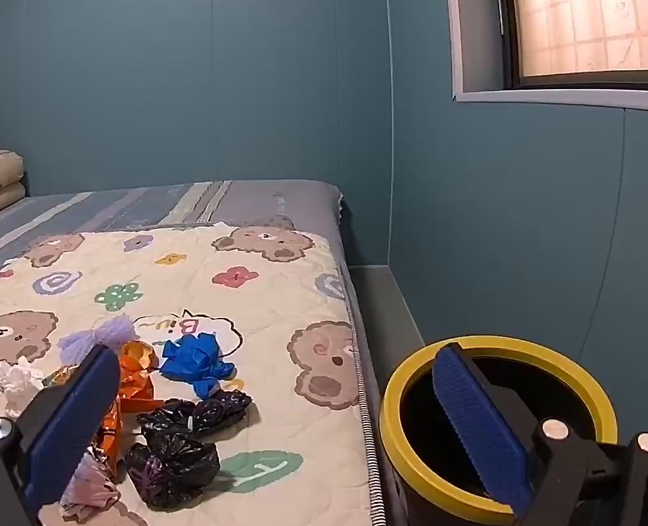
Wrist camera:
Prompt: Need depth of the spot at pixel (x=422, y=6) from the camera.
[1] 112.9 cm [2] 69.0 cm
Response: 1

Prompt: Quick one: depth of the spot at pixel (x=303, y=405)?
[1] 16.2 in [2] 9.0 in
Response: 1

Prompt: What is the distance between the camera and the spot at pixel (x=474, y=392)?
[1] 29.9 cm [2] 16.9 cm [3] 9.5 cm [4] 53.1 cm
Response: 3

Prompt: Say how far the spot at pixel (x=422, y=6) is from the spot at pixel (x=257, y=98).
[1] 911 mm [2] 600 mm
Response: 1

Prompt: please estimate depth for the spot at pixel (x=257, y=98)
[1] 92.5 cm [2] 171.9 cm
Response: 2

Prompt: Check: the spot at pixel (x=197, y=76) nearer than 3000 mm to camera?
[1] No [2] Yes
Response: 2

